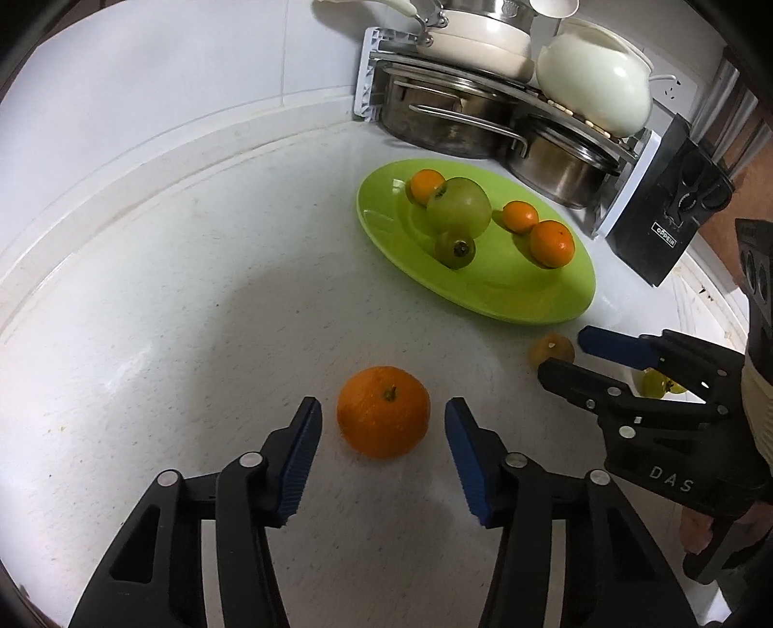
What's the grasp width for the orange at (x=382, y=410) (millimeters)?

Approx. 39 mm

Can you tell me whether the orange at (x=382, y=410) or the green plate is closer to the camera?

The orange

